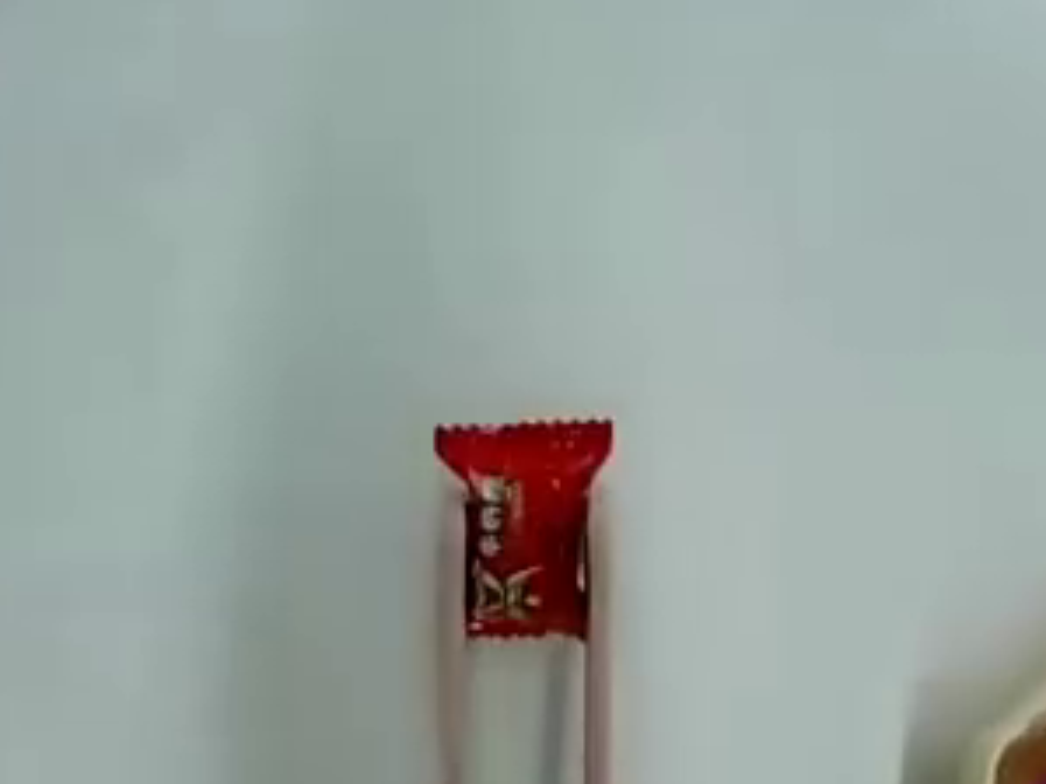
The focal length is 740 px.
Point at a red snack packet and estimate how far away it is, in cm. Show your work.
Position in the image: (529, 470)
Opposite edges: (523, 425), (523, 635)
Size in pixels = 635 − 425 = 210 px
Physical size ≈ 3.6 cm
Depth = focal length × physical size ÷ size in pixels = 740 × 3.6 ÷ 210 = 12.7 cm
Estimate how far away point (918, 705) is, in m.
0.159
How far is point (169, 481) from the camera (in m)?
0.161
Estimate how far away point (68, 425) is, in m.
0.162
